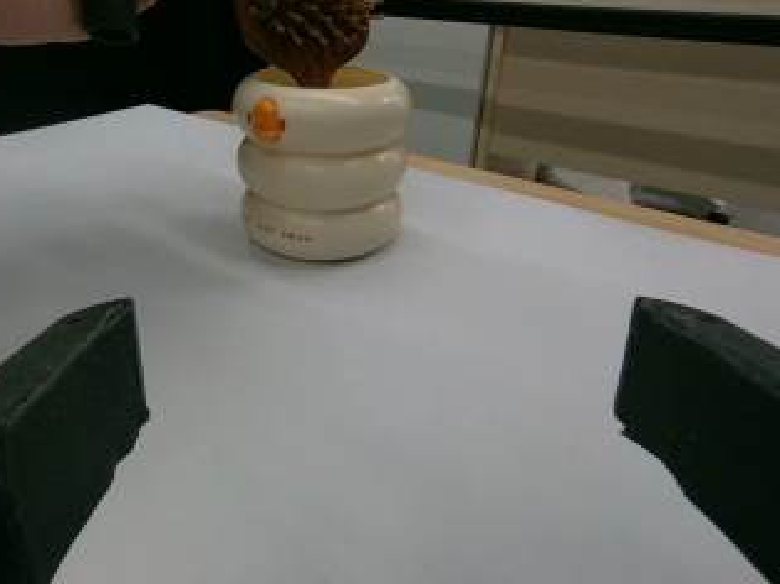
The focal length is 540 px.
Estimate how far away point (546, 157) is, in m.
1.420
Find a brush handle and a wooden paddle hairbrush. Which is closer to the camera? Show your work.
Brush handle: at (102, 18), depth ≈ 26.5 cm
Wooden paddle hairbrush: at (303, 25), depth ≈ 29.3 cm
Comparison: 26.5 < 29.3
Closer to the camera: brush handle
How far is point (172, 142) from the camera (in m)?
0.530
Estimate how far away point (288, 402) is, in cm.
22.2
